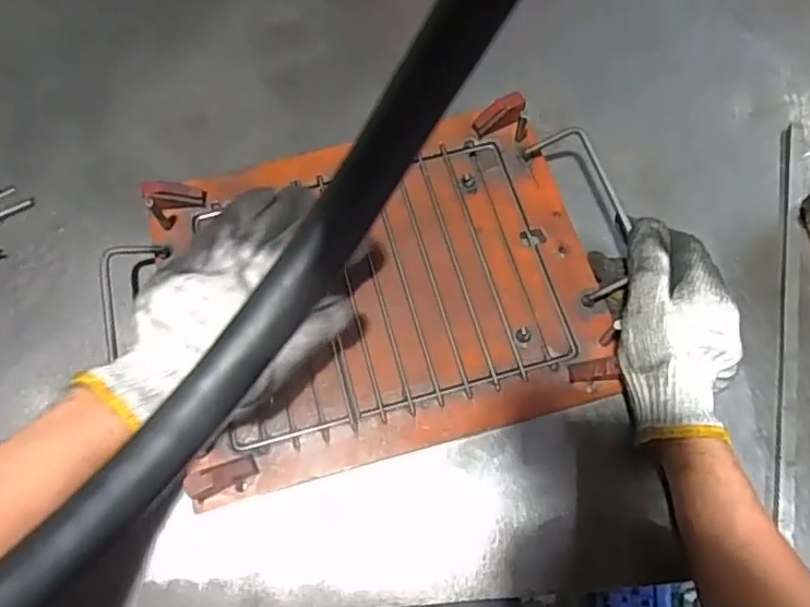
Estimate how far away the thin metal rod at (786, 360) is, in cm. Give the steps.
Edges: (792, 123), (784, 535)
Physical span ~ 30.1 cm
Span in pixels = sqrt((792 - 784)**2 + (535 - 123)**2) = 412 px
Focal length ~ 620 px
Depth = focal length * physical span / span in pixels = 620 * 30.1 / 412 = 45.3 cm
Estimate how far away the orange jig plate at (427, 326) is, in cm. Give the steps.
Edges: (155, 243), (585, 140)
Physical span ~ 32.1 cm
Span in pixels = sqrt((585 - 155)**2 + (243 - 140)**2) = 442 px
Depth = focal length * physical span / span in pixels = 620 * 32.1 / 442 = 45.0 cm
